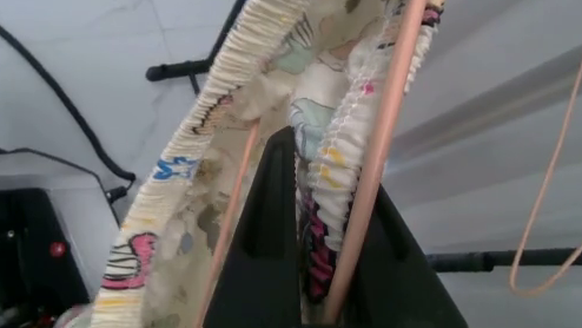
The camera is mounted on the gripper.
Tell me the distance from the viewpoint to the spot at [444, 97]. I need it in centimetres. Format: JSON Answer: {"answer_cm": 107.6}
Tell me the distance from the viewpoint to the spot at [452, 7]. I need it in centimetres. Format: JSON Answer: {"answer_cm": 98.7}
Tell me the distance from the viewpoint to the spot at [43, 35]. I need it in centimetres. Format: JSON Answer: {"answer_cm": 104.3}
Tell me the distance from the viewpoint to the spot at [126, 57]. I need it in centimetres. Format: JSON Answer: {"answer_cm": 113.2}
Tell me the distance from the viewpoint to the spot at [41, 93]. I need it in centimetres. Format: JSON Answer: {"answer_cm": 100.9}
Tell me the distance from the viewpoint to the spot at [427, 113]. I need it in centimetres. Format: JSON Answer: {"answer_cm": 113.7}
